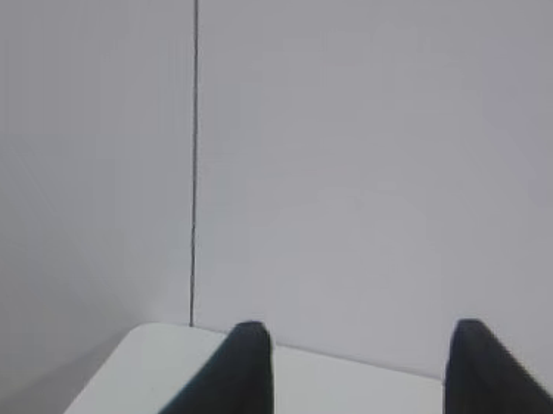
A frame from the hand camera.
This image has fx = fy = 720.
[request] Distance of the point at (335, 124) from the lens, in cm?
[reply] 52.3
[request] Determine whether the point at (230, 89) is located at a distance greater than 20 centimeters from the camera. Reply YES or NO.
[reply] YES.
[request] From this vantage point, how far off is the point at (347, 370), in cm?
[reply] 61.5
